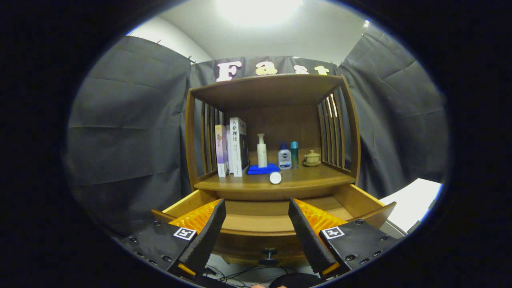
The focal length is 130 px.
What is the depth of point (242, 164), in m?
0.527
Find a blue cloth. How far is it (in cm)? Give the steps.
Location: (271, 168)
Opposite edges: (247, 170), (277, 167)
Size in pixels = sqrt((277 - 247)**2 + (170 - 167)**2) = 30 px
True size ~ 12.6 cm
Distance from the camera = focal length * true size / size in pixels = 130 * 12.6 / 30 = 54.6 cm
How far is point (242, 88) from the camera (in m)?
0.423
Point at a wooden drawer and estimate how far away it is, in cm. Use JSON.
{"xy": [255, 219], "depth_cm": 34.8}
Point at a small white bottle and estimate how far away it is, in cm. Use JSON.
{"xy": [283, 154], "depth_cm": 58.0}
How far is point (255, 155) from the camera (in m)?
0.697
